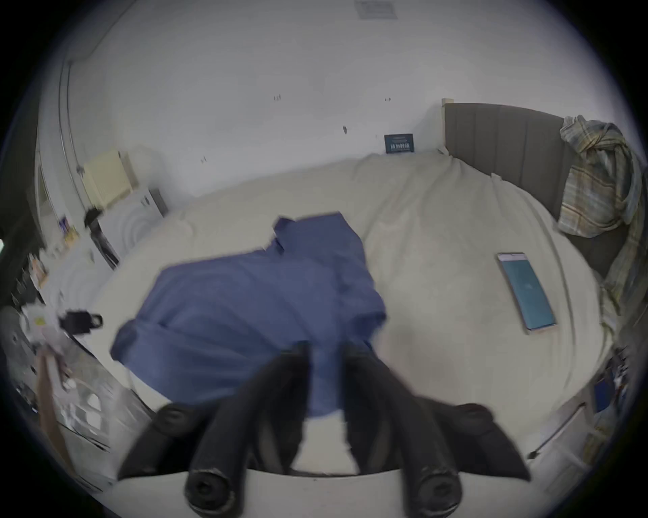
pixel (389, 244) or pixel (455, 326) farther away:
Pixel (389, 244)
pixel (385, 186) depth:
56.5 cm
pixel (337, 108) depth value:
86.6 cm
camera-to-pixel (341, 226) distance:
42.3 cm
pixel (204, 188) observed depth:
122.5 cm
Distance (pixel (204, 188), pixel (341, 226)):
133.6 cm
